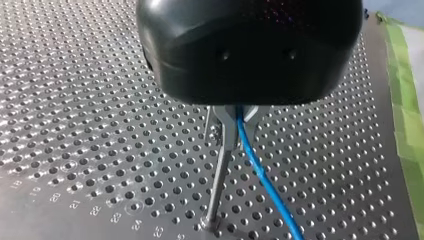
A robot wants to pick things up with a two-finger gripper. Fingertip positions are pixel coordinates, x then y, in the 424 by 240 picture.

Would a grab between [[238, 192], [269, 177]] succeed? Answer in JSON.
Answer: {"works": false, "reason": "misses"}

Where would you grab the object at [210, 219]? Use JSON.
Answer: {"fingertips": [[200, 168], [240, 177]]}

